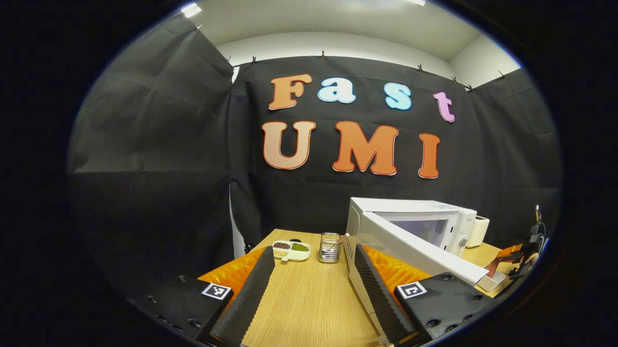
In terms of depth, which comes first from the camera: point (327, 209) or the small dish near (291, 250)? Between the small dish near (291, 250) and point (327, 209), the nearer to the camera turns out to be the small dish near (291, 250).
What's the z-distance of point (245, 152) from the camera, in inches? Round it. The distance between the lens and point (245, 152) is 39 inches.
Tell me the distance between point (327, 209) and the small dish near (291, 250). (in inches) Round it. The distance of point (327, 209) from the small dish near (291, 250) is about 16 inches.
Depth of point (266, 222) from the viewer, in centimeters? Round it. Point (266, 222) is at a depth of 103 centimeters.
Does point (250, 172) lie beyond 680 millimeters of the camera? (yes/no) Yes.
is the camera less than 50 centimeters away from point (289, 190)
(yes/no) No.
